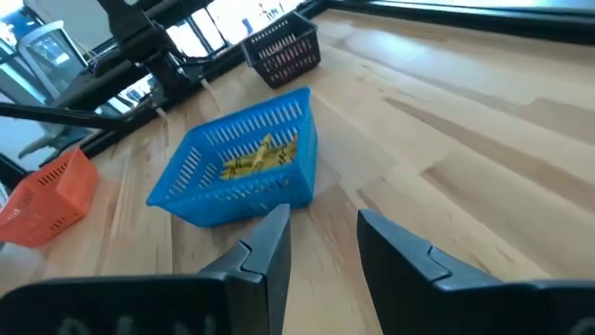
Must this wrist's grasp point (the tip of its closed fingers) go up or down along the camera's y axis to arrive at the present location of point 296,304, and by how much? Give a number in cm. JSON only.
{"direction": "down", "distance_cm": 7.2}

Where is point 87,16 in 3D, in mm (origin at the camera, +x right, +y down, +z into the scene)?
(-1791, -1271, 2502)

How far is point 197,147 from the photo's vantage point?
1.109 ft

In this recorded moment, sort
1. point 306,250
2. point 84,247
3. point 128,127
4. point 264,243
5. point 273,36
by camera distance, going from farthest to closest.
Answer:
point 128,127, point 273,36, point 84,247, point 306,250, point 264,243

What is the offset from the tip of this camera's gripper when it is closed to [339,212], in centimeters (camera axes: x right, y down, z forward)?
(2.0, 1.7, 13.3)

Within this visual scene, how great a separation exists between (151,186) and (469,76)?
16.00 inches

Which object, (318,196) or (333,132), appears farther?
(333,132)

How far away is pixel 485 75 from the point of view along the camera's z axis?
28.1cm

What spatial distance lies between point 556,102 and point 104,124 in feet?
2.275

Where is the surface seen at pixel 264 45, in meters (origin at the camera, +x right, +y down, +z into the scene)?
(-0.069, -0.225, 0.552)

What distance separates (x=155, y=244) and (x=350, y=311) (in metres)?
0.226

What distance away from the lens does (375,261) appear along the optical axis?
88 mm

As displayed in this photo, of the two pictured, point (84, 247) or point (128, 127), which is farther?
point (128, 127)

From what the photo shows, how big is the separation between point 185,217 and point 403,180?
195mm

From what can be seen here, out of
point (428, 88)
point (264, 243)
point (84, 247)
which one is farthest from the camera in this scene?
point (84, 247)

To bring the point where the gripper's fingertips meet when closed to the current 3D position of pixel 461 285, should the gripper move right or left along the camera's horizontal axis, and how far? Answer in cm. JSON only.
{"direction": "right", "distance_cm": 2.0}

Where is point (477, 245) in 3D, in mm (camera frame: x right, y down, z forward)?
(104, 46, 179)

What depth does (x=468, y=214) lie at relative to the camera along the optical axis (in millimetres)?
195

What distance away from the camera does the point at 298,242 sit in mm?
237

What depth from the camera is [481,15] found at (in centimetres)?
33.4

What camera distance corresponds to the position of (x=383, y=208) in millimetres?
226

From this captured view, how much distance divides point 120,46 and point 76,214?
12.05 inches

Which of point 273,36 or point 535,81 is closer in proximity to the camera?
point 535,81

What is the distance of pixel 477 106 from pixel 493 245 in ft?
0.440

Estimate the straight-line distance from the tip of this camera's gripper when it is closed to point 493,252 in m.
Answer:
0.121

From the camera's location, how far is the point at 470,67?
0.983 ft

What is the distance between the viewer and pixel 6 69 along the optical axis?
83.94 inches
